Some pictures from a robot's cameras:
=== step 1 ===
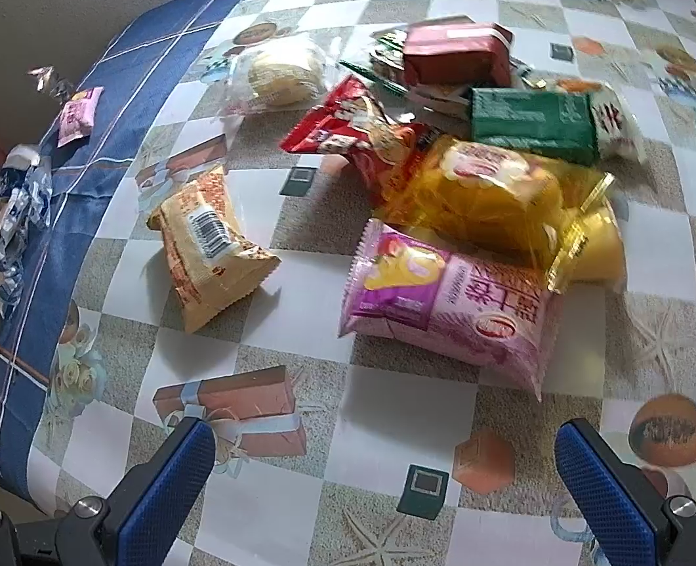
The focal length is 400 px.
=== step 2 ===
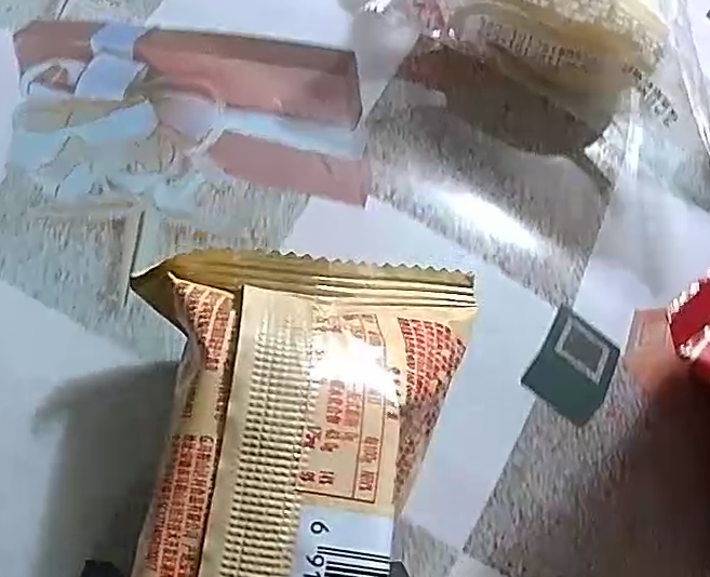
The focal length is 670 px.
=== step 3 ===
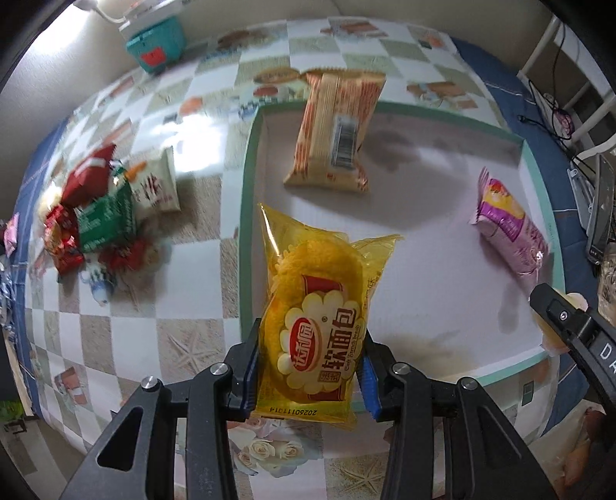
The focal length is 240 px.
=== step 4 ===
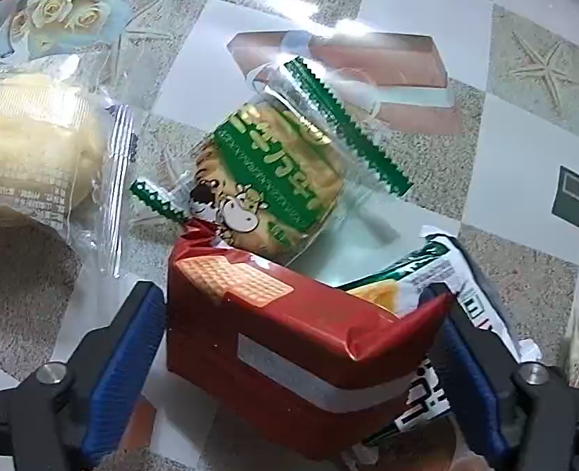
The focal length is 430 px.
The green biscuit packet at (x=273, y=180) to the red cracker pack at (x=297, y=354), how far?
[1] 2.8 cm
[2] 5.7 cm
2
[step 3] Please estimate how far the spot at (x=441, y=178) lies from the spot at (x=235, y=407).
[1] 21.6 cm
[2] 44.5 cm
1
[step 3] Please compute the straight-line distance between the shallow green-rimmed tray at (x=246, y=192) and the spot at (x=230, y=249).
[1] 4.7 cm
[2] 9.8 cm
1
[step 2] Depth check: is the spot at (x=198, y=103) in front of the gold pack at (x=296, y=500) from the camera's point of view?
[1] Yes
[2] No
2
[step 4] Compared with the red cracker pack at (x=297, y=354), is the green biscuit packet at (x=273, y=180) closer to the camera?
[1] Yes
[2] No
2
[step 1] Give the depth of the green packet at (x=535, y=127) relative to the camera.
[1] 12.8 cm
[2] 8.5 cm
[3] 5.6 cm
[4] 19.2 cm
4
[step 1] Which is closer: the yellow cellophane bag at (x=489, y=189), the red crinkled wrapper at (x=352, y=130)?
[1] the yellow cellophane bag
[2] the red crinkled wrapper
1
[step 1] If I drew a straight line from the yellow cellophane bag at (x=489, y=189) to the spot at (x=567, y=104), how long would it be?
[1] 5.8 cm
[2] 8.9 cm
2
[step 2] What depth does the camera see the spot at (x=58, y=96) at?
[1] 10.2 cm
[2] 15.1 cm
2
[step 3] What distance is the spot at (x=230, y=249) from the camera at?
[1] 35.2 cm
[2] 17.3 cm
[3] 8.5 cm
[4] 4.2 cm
2
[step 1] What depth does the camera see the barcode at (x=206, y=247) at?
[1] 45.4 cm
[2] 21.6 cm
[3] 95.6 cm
2
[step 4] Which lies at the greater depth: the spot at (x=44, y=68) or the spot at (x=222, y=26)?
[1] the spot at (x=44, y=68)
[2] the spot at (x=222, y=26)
2
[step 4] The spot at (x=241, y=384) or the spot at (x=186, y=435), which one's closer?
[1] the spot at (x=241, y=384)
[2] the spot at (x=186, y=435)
1
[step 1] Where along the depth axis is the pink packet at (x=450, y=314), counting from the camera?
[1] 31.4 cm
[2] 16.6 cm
2
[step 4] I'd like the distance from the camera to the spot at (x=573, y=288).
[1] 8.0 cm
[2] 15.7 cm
2
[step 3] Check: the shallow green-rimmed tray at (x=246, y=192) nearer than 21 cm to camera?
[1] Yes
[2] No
1
